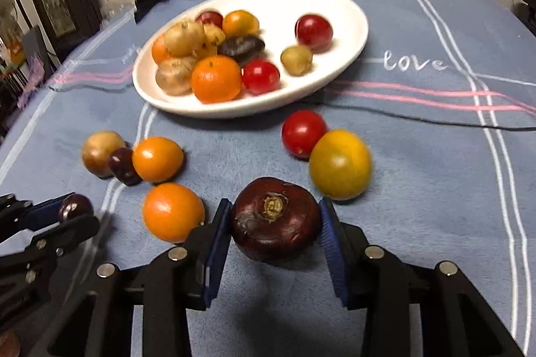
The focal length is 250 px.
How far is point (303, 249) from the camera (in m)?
0.101
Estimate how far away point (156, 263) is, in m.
0.069
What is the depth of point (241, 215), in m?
0.108
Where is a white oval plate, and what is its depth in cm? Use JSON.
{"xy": [277, 6], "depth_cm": 31.4}
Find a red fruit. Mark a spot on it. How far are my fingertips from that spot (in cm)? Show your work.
Where the fingertips would meet: at (279, 211), depth ~ 12.9 cm
Red fruit: at (304, 127), depth ~ 16.2 cm
Ahead = object depth - fingertip depth = 16.2 - 12.9 = 3.3 cm
Right of the fingertips ~ 1.6 cm
Down from the fingertips ~ -4.5 cm
Straight-line distance = sqrt(ahead**2 + right**2 + down**2) = sqrt(3.3**2 + 1.6**2 + (-4.5)**2) = 5.8 cm
